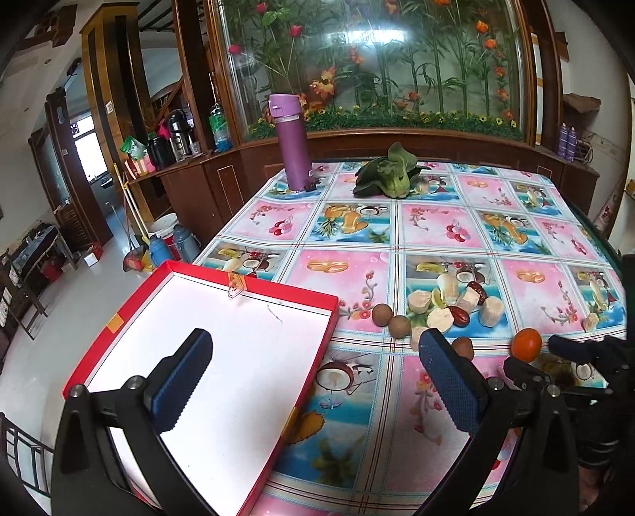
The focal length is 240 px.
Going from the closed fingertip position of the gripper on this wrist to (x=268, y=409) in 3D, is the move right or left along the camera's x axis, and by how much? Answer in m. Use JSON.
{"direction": "left", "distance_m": 0.039}

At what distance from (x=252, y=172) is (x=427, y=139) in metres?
1.032

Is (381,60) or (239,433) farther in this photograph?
(381,60)

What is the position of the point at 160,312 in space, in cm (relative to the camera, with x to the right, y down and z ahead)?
(-20.3, 6.7, 26.9)

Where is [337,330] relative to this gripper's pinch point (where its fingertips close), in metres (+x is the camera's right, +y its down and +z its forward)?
(0.023, 0.034, 0.107)

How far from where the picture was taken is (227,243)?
0.382 meters

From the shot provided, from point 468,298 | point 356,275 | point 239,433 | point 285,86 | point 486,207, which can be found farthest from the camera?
point 285,86

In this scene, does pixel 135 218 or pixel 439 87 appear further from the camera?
pixel 135 218

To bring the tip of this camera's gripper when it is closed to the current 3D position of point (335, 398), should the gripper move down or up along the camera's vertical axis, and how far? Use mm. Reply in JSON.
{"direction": "down", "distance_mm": 80}

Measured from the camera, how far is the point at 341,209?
0.432 metres

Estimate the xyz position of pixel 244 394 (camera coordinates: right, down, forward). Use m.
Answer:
(-0.062, 0.117, 0.187)

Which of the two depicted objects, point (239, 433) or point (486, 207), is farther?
point (486, 207)

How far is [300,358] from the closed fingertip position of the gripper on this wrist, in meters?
0.100

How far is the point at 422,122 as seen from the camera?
3.497ft

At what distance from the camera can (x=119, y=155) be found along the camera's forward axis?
1.327 metres

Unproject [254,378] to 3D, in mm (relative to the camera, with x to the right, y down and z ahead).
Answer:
(-55, 106, 200)

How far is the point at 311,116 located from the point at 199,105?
0.726 m

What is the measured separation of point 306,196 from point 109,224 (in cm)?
384.6

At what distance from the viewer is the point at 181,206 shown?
148.6 cm

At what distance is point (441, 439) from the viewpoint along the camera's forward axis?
133 mm

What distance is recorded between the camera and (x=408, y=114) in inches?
42.30

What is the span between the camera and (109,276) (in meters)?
1.789

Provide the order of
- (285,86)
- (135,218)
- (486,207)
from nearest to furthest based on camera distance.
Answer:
(486,207) < (285,86) < (135,218)

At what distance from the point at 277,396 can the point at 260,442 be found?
0.149 feet

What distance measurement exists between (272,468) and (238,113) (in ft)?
5.169

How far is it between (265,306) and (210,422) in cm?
14.1

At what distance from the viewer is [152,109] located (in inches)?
56.44
